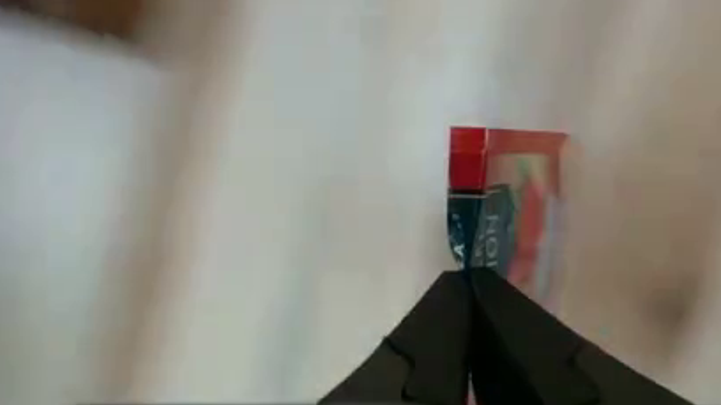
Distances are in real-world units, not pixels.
### Length of the straight line joining the spot at column 18, row 36 and the spot at column 195, row 313? Use a full sentence.
The direct distance between the spot at column 18, row 36 and the spot at column 195, row 313 works out to 14.8 cm.

### How much distance separates the camera from the spot at column 115, row 244? Use a full sentence.
Seen from the camera, the spot at column 115, row 244 lies at a depth of 24.9 cm.

### How far off is the spot at column 200, row 117 from whoever took this picture? Use a full sentence.
In this image, the depth of the spot at column 200, row 117 is roughly 22.8 cm.

### How far from the spot at column 200, row 117 is the spot at column 115, row 244? Use a full sentence.
The direct distance between the spot at column 115, row 244 and the spot at column 200, row 117 works out to 6.8 cm.

### Distance of the spot at column 532, row 32 relative to the spot at column 191, row 115? Use a full sentence.
The spot at column 191, row 115 and the spot at column 532, row 32 sit about 13.2 cm from each other.

